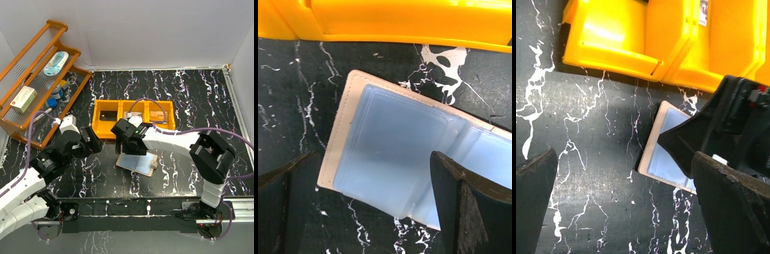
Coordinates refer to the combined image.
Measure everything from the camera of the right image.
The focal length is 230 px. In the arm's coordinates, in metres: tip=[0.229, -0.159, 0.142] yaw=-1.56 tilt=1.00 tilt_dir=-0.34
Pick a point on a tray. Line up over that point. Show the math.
Tray: at (633, 37)
Going straight down, the gripper lands at: (570, 148)
Error right in the picture ≈ 0.080 m
Error up in the picture ≈ 0.142 m
Picture right, in the arm's axes = (cos(yaw), sin(yaw)) = (cos(-1.56), sin(-1.56)) = (0.011, -1.000)
Picture up, in the arm's axes = (-sin(yaw), cos(yaw)) = (1.000, 0.011)
Move = error right × picture right + error up × picture up = 0.080 × (0.011, -1.000) + 0.142 × (1.000, 0.011) = (0.143, -0.078) m
Goal = tip + move = (0.229, -0.159) + (0.143, -0.078) = (0.372, -0.237) m
Distance to move = √(0.143² + (-0.078)²) = 0.163 m
Lined up already (within 0.02 m)? 0.163 ≥ 0.02, so no
